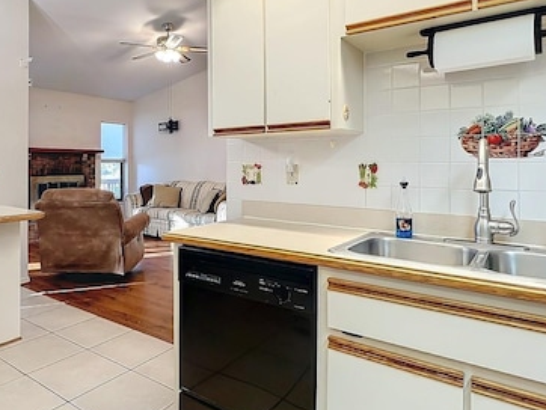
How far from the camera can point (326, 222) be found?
7.20ft

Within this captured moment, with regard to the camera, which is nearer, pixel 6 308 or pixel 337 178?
pixel 337 178

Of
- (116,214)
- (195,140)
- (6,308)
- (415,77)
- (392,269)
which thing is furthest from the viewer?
(195,140)

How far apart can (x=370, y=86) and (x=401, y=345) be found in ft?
3.99

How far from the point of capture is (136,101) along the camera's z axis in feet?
26.3

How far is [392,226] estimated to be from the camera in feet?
6.78

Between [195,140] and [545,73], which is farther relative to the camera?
[195,140]

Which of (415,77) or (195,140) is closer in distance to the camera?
(415,77)

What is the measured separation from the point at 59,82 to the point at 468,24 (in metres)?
6.31

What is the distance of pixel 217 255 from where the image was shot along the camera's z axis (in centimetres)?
170

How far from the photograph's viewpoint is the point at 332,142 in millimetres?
2187

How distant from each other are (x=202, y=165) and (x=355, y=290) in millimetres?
6198

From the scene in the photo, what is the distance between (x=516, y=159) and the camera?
6.03ft

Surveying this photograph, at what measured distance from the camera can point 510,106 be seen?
1829 mm

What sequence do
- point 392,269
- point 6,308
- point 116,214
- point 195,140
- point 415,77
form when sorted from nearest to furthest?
1. point 392,269
2. point 415,77
3. point 6,308
4. point 116,214
5. point 195,140

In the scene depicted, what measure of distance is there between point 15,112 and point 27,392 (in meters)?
2.74

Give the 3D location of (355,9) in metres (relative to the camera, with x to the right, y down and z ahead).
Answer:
(0.33, -0.83, 1.73)

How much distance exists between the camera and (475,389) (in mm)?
1345

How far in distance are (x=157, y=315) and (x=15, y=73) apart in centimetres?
273

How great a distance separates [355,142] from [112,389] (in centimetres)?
188

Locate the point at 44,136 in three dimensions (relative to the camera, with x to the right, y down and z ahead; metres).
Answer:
(-4.02, -1.20, 6.46)

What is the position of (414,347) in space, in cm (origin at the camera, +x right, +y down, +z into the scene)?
(41, 43, 141)

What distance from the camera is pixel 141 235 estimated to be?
15.0 ft
